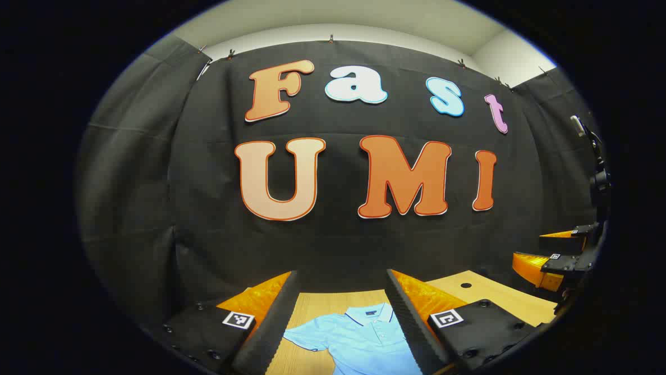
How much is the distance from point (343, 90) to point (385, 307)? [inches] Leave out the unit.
35.6
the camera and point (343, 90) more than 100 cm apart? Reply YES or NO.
NO
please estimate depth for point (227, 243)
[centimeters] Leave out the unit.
60.1
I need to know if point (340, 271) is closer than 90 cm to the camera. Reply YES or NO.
YES
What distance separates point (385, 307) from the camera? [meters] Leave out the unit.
0.470
